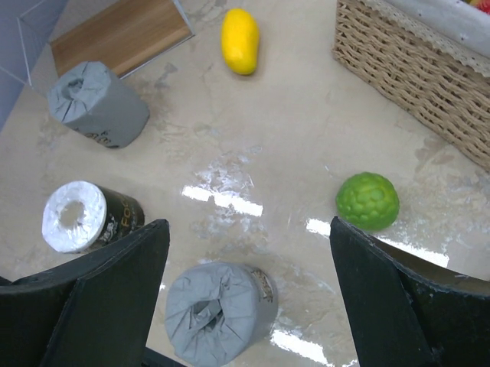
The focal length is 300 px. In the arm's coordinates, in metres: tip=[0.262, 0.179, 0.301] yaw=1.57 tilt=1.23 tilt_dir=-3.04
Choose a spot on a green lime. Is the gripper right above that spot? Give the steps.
Green lime: pixel (367, 200)
Spot straight below the gripper: (304, 268)
Error right in the picture ≈ 0.084 m
Error up in the picture ≈ 0.070 m
Picture right, in the arm's axes = (cos(yaw), sin(yaw)) = (cos(1.57), sin(1.57)) = (0.001, 1.000)
Picture up, in the arm's axes = (-sin(yaw), cos(yaw)) = (-1.000, 0.001)
Move = error right × picture right + error up × picture up = 0.084 × (0.001, 1.000) + 0.070 × (-1.000, 0.001) = (-0.070, 0.084) m
Goal = tip + move = (0.262, 0.179) + (-0.070, 0.084) = (0.192, 0.263) m
Length of the move = √((-0.070)² + 0.084²) = 0.109 m
Lined up (within 0.02 m)? 0.109 ≥ 0.02, so no
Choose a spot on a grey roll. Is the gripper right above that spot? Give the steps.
Grey roll: pixel (220, 312)
Spot straight below the gripper: (304, 268)
Error right in the picture ≈ -0.082 m
Error up in the picture ≈ -0.052 m
Picture right, in the arm's axes = (cos(yaw), sin(yaw)) = (cos(1.57), sin(1.57)) = (0.001, 1.000)
Picture up, in the arm's axes = (-sin(yaw), cos(yaw)) = (-1.000, 0.001)
Move = error right × picture right + error up × picture up = -0.082 × (0.001, 1.000) + (-0.052) × (-1.000, 0.001) = (0.052, -0.082) m
Goal = tip + move = (0.262, 0.179) + (0.052, -0.082) = (0.314, 0.097) m
Length of the move = √(0.052² + (-0.082)²) = 0.097 m
Lined up (within 0.02 m)? 0.097 ≥ 0.02, so no
